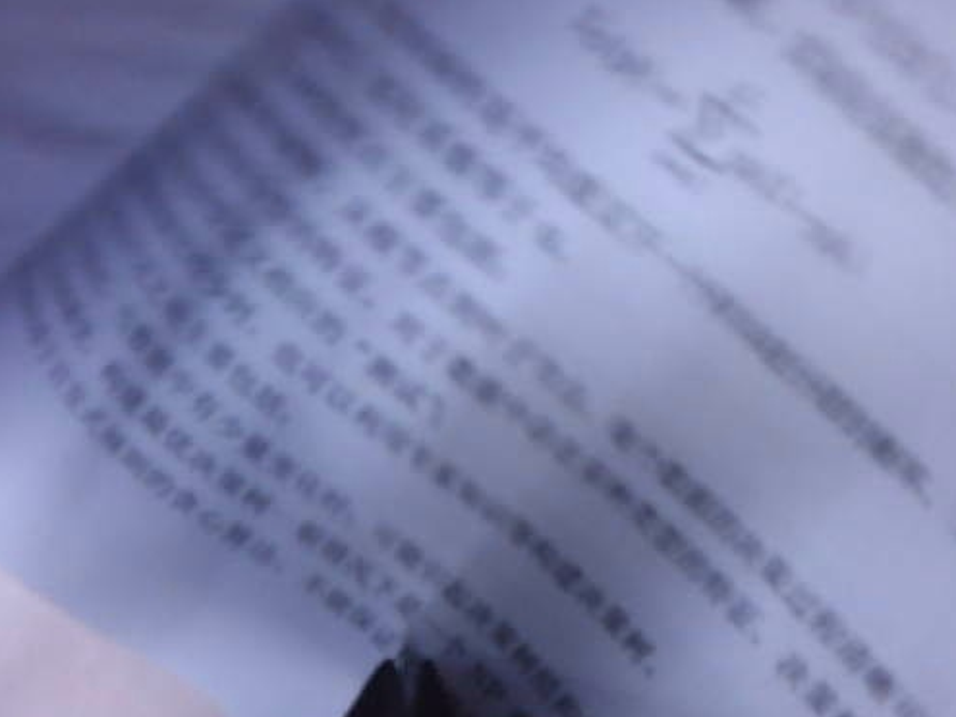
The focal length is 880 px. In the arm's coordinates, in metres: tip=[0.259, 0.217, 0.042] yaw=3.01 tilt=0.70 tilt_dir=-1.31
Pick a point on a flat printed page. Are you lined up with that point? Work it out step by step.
Flat printed page: at (642, 354)
Where the gripper would land if lowered straight down: (435, 660)
Gap right in the picture ≈ 0.024 m
Gap up in the picture ≈ 0.034 m
Picture right, in the arm's axes = (cos(yaw), sin(yaw)) = (cos(3.01), sin(3.01)) = (-0.991, 0.131)
Picture up, in the arm's axes = (-sin(yaw), cos(yaw)) = (-0.131, -0.991)
Move = gap right · picture right + gap up · picture up = 0.024 · (-0.991, 0.131) + 0.034 · (-0.131, -0.991) = (-0.028, -0.031) m
Target = tip + move = (0.259, 0.217) + (-0.028, -0.031) = (0.231, 0.186) m
Distance to move = √((-0.028)² + (-0.031)²) = 0.042 m
Lined up (within 0.02 m)? 0.042 ≥ 0.02, so no
